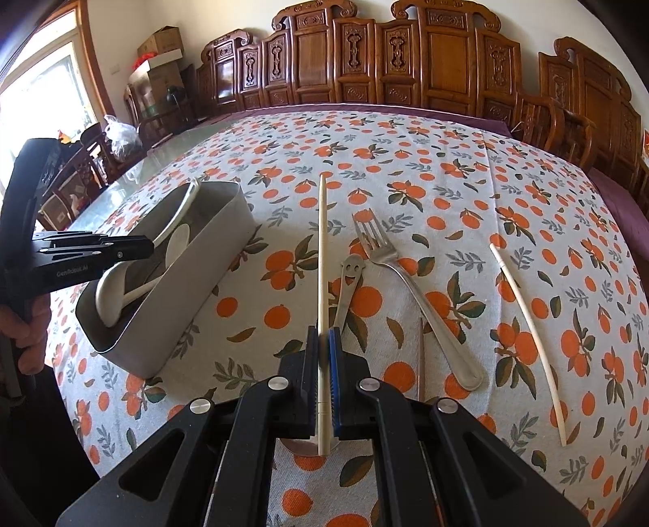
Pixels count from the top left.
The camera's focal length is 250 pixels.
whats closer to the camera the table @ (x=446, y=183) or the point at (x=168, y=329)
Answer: point at (x=168, y=329)
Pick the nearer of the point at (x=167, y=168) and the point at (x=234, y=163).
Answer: point at (x=234, y=163)
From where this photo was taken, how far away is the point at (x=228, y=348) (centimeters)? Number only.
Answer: 17.8
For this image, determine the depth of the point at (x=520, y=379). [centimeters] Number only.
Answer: 12.5
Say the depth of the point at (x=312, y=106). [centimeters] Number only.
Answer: 104.5
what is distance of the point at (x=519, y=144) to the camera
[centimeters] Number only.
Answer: 37.0
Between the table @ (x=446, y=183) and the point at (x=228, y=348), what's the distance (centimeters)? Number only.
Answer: 31.0
